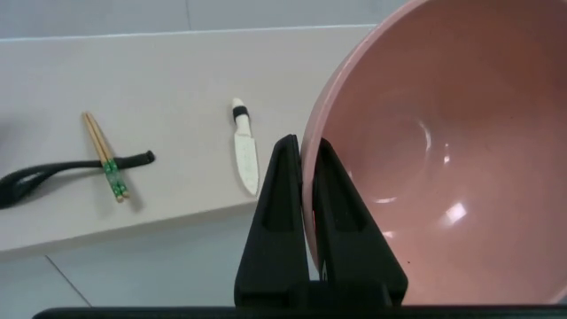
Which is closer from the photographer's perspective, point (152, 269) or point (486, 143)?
point (486, 143)

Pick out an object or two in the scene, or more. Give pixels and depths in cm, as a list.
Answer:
- black utensil (53, 170): 32.5 cm
- small white utensil (245, 159): 38.9 cm

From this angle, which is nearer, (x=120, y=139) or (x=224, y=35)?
(x=120, y=139)

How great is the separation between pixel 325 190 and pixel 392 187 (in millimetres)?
88

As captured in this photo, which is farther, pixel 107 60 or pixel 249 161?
pixel 107 60

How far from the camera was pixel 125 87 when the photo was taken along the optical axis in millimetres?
520

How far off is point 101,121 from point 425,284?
472 mm

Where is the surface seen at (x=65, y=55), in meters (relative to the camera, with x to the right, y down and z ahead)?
(-0.455, -0.229, 0.601)

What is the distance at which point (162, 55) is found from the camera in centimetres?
64.4

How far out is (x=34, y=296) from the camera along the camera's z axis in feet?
1.140

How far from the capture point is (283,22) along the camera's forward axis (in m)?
0.811

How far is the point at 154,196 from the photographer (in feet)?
1.113

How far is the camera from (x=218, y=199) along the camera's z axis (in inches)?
13.48

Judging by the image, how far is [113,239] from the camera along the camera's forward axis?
0.309 meters

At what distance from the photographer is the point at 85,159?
1.225 ft

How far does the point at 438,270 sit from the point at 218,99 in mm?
450

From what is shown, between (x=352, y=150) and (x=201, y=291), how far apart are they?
41.8 cm

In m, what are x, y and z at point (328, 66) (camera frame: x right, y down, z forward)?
(0.108, -0.230, 0.681)
